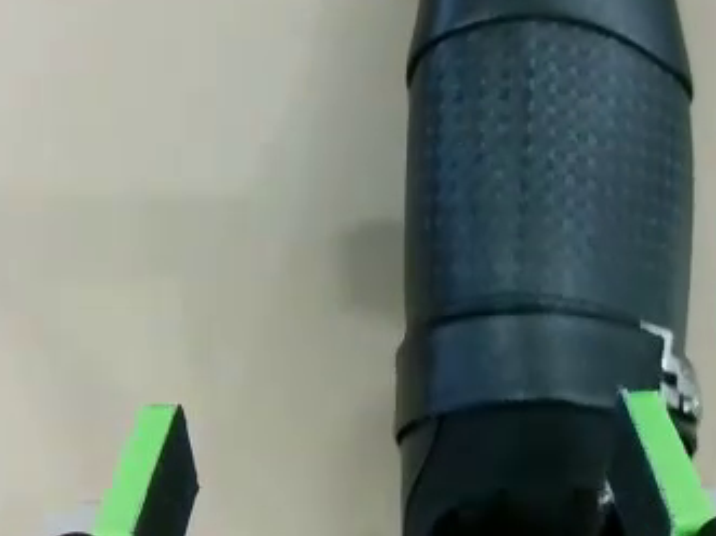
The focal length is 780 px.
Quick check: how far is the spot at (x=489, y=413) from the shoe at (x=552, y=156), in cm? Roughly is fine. 6 cm.
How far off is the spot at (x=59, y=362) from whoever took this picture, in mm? 287 mm.
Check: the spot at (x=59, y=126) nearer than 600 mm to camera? Yes.
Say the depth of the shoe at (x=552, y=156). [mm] 186 mm.
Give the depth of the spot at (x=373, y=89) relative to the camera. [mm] 244 mm.
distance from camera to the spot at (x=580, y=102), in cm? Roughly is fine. 19 cm.
